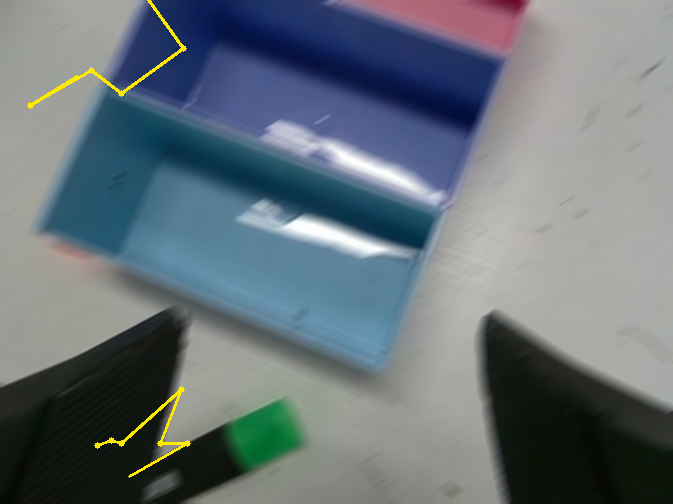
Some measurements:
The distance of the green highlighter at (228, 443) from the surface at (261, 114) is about 0.181 meters.
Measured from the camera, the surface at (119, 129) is 0.282 meters away.
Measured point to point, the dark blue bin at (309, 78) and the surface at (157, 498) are 0.244 meters apart.
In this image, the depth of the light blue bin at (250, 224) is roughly 0.321 meters.
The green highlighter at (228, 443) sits 0.295 meters from the camera.
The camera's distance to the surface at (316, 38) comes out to 0.300 meters.
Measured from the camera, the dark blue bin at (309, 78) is 0.329 meters away.
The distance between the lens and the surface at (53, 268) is 0.331 meters.
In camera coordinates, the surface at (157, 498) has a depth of 0.298 meters.
